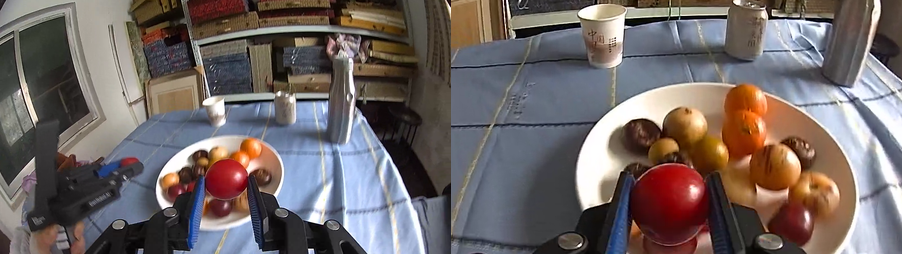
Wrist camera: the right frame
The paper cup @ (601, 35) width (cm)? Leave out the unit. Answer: 6.3
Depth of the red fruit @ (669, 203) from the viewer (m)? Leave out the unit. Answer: 0.105
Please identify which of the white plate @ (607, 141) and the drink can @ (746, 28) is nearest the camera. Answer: white plate
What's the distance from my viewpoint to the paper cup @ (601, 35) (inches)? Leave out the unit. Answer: 17.4
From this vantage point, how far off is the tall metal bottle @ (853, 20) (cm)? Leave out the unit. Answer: 40.6
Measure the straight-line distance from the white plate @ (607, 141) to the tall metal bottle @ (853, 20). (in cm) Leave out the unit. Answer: 39.0
